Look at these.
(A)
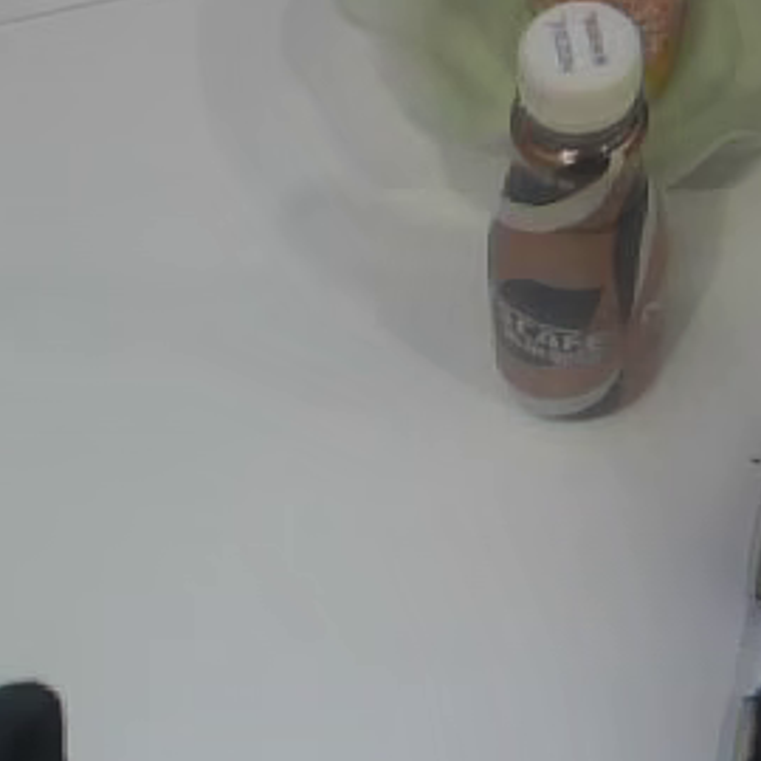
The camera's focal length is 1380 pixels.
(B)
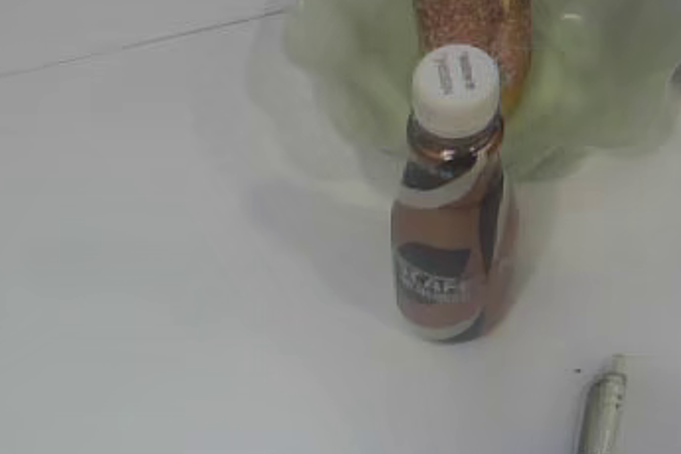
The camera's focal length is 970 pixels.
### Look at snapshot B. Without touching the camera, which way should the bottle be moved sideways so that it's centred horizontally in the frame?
left

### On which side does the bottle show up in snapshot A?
right

